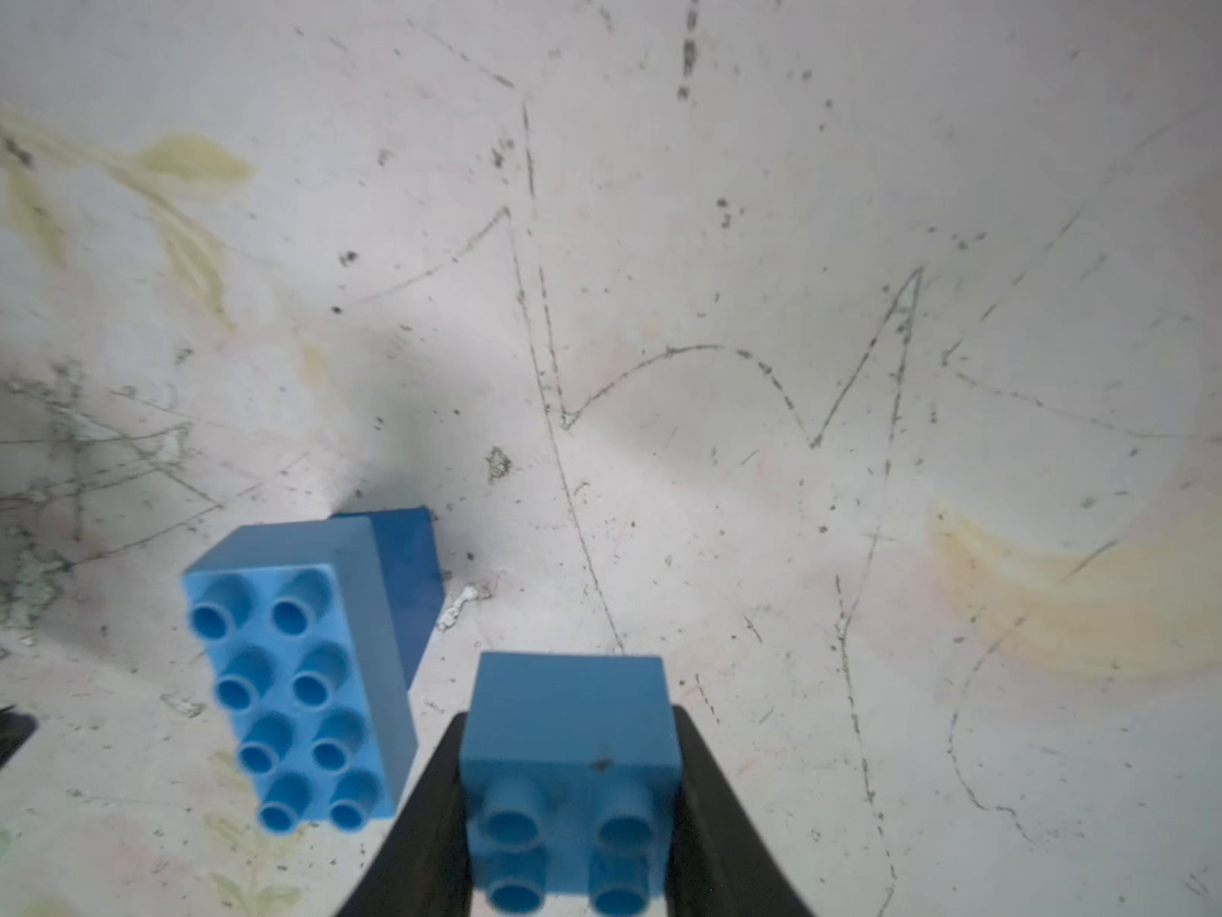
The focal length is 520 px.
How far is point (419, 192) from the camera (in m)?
0.132
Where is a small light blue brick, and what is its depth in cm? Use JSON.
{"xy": [569, 746], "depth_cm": 7.4}
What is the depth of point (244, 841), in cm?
20.6
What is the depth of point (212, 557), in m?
0.106
